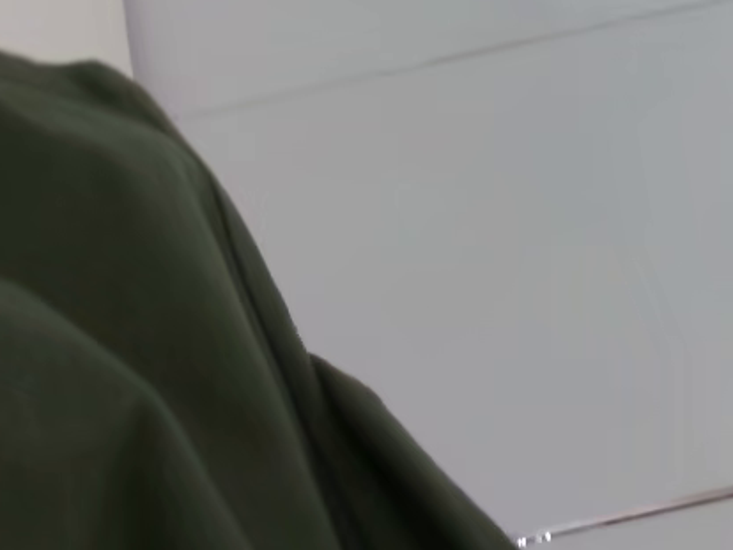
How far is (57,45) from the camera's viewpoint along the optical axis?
620mm

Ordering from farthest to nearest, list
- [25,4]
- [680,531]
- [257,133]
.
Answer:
[257,133]
[680,531]
[25,4]

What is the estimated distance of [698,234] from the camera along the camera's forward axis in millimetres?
758

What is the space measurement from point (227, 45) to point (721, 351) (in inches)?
17.25

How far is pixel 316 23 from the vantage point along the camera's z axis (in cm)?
85.1

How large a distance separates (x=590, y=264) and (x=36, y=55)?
397mm

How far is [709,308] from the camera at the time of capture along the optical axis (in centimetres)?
73.8

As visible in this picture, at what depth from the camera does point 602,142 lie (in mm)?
790

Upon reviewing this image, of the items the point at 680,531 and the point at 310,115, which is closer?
the point at 680,531

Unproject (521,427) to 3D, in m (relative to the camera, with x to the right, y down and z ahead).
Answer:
(0.103, 0.101, 0.724)

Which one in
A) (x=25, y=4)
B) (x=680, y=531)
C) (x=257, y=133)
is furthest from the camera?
(x=257, y=133)

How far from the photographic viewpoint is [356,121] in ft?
2.682

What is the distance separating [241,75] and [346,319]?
221 millimetres

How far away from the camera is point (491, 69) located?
32.31 inches

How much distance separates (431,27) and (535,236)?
0.194 metres

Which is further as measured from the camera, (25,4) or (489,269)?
(489,269)

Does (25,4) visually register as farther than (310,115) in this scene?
No

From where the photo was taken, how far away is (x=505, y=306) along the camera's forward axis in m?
0.754

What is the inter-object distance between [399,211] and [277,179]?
9.7 cm

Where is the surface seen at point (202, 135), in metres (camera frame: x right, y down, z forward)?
(-0.126, -0.108, 0.827)

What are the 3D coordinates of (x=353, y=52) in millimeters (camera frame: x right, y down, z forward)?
(-10, -175, 839)

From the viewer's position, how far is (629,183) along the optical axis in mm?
777
